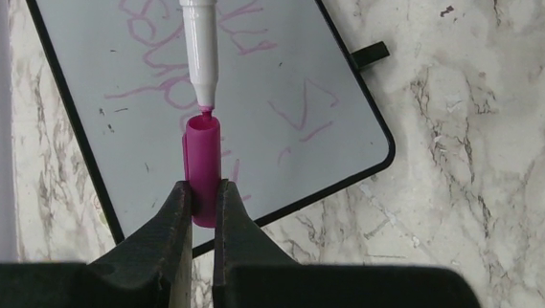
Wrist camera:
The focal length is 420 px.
Query: Which is closer: the pink marker cap @ <202, 149>, pixel <355, 237>?
Result: The pink marker cap @ <202, 149>
Query: How far back from the lens is pixel <307, 117>? Answer in cm.
Result: 30.1 cm
Query: Pixel <55, 149> or pixel <242, 131>, which one's closer?
Result: Pixel <242, 131>
Query: camera to pixel <529, 258> distance pls
Answer in cm.
Result: 30.6 cm
Query: Give the 3D distance separating pixel <242, 131> and the pink marker cap @ <202, 149>. Answer in cm.
Result: 14.9 cm
